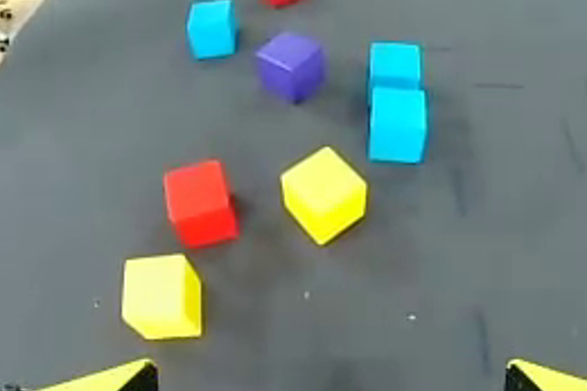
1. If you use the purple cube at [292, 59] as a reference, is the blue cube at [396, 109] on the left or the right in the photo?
right
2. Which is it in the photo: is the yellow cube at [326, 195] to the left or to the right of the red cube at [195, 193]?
right
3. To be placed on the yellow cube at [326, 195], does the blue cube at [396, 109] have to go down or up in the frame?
down
